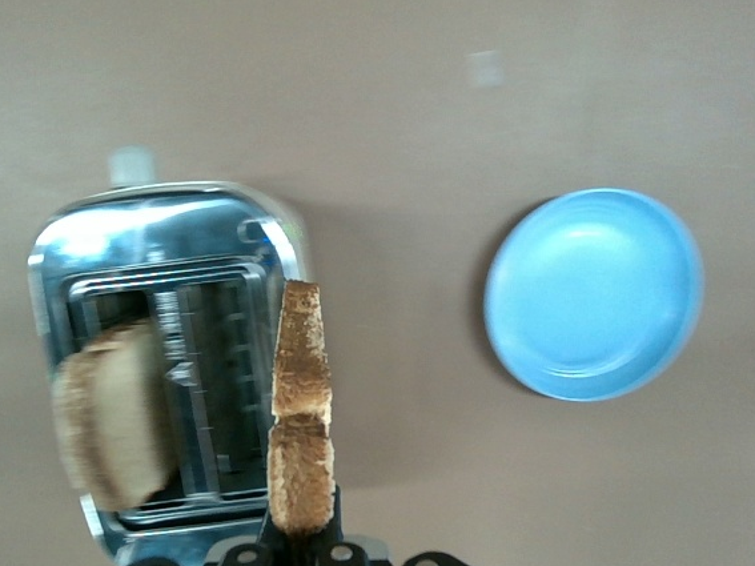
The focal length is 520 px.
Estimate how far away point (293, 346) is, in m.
0.16
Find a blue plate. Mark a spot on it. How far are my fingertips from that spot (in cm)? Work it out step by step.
Where the fingertips would meet: at (307, 514), depth ≈ 16.4 cm
Blue plate: at (594, 300), depth ≈ 49.0 cm
Ahead = object depth - fingertip depth = 49.0 - 16.4 = 32.6 cm
Right of the fingertips ≈ 25.3 cm
Down from the fingertips ≈ -8.1 cm
Distance = √(ahead² + right² + down²) = √(32.6² + 25.3² + (-8.1)²) = 42.1 cm
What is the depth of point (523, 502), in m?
0.54
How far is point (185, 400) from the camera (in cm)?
31.1
